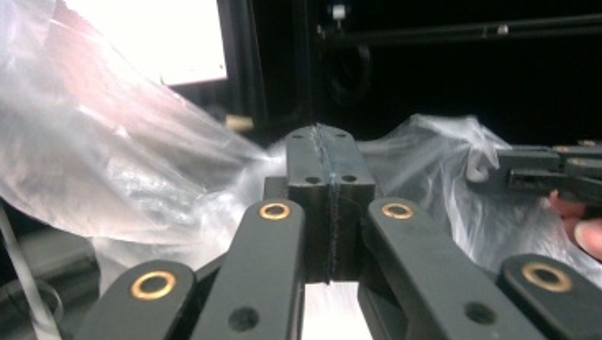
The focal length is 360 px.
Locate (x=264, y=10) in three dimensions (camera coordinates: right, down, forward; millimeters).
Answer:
(-120, -527, 1194)

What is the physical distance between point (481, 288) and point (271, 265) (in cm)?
3.6

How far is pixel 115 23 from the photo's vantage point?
4.159ft

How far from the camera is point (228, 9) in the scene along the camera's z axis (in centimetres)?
120.5

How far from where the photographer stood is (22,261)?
1.300 meters

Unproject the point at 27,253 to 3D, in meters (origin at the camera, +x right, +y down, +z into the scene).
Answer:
(-1.059, 0.324, 1.343)

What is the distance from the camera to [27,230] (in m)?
1.367

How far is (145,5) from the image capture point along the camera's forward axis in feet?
4.148

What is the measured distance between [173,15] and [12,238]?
1.000 meters

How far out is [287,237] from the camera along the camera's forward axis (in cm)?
7.2

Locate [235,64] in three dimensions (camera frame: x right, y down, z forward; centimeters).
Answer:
(-22.8, -36.4, 124.5)

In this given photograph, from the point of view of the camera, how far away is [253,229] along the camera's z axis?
2.95 inches

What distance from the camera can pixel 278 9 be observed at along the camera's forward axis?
3.952 feet

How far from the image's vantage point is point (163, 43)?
1.304 metres
